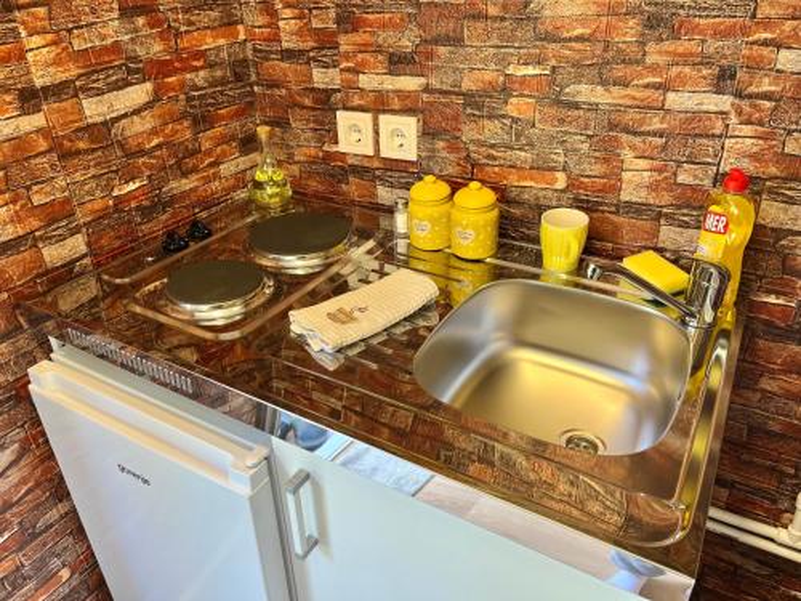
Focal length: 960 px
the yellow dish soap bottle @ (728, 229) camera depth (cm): 141
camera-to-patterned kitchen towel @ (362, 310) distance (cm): 147
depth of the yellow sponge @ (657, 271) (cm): 151
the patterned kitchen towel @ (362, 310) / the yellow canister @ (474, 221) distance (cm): 26
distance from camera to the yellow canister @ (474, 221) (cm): 160
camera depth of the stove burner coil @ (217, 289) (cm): 152
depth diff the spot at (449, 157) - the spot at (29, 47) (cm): 24
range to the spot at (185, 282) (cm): 155
